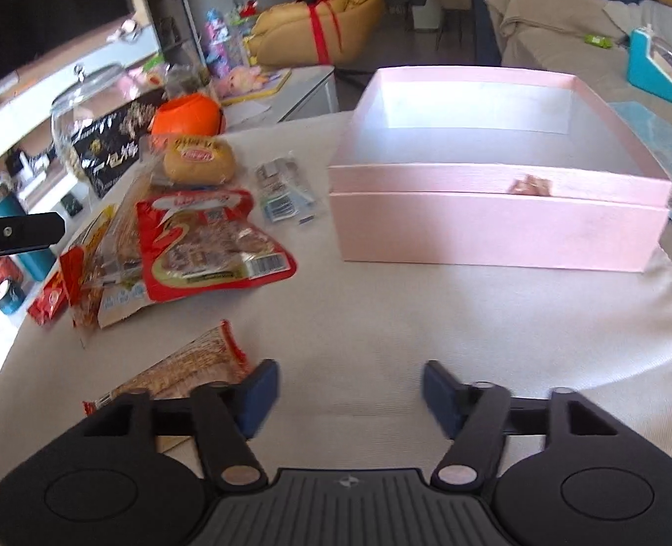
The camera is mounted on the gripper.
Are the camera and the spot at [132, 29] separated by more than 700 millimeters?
yes

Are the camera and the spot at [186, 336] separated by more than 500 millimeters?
no

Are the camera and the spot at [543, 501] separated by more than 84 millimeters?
no

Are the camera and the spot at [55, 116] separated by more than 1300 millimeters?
no

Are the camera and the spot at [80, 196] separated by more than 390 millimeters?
yes

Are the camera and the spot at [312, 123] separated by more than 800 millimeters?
no

